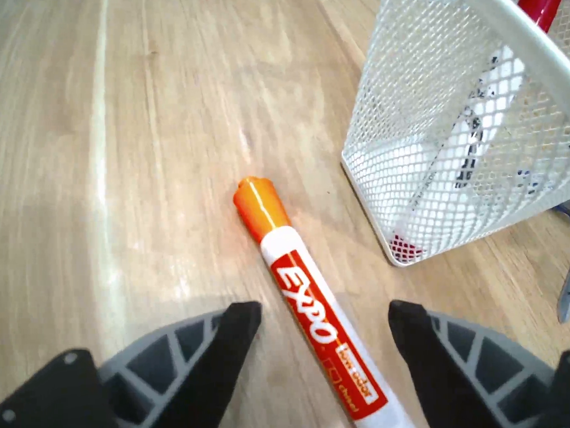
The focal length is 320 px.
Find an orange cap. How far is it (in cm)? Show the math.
Position in the image: (257, 202)
Endpoints: (240, 216), (278, 196)
Apparent size = √((278 − 240)² + (216 − 196)²) = 43 px
Physical size ≈ 1.8 cm
Depth = focal length × physical size ÷ apparent size = 320 × 1.8 ÷ 43 = 13.4 cm
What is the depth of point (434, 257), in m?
0.161
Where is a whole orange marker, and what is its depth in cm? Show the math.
Position in the image: (379, 416)
Endpoints: (301, 329), (340, 307)
Apparent size = √((340 − 301)² + (329 − 307)²) = 45 px
Physical size ≈ 1.6 cm
Depth = focal length × physical size ÷ apparent size = 320 × 1.6 ÷ 45 = 11.4 cm
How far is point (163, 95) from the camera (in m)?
0.165
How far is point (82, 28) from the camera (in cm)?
17.4
